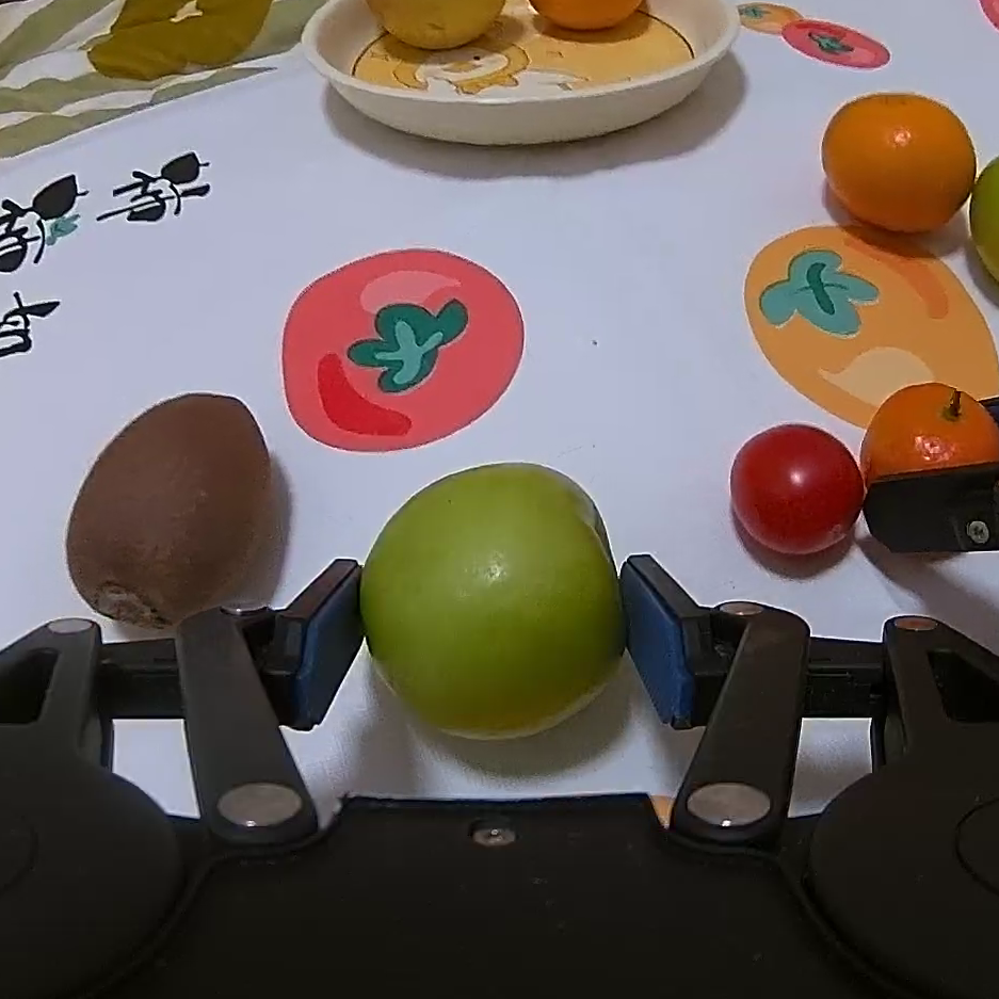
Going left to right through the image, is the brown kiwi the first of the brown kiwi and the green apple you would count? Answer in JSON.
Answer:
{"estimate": "yes"}
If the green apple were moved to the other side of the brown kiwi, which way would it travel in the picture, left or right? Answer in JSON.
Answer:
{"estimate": "left"}
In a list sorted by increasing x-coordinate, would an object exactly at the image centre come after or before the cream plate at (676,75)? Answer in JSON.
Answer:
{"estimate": "before"}
